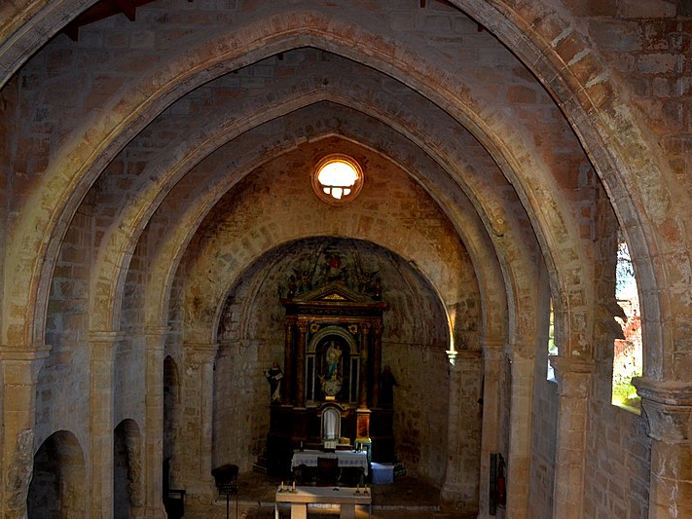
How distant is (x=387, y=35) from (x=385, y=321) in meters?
10.3

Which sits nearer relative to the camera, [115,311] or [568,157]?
[568,157]

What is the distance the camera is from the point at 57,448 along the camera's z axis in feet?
33.5

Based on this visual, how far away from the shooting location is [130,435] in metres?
12.3

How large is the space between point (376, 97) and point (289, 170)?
16.6ft

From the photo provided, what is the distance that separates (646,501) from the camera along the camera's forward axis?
252 inches

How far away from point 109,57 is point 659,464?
6.37 meters

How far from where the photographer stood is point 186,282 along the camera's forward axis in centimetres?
1481

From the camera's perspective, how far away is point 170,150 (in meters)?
10.2

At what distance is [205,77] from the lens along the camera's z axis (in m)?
8.00

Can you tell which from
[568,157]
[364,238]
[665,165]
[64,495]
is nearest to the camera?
[665,165]

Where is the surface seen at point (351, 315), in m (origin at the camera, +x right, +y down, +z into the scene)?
(0.13, 1.22, 16.62)

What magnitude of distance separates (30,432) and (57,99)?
353 centimetres

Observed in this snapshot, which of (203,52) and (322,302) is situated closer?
(203,52)

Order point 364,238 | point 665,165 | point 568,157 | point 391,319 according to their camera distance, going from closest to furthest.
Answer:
point 665,165 < point 568,157 < point 364,238 < point 391,319

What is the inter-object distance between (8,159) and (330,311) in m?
9.32

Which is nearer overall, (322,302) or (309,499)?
(309,499)

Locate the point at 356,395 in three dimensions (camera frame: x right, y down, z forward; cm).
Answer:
(24, 301, 1698)

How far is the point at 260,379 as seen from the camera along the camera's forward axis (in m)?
17.2

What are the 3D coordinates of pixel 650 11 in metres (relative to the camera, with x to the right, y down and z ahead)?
(2.26, -1.84, 5.69)

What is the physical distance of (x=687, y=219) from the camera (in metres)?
5.43

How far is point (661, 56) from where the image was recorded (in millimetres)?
5626

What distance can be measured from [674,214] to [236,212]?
1032 centimetres
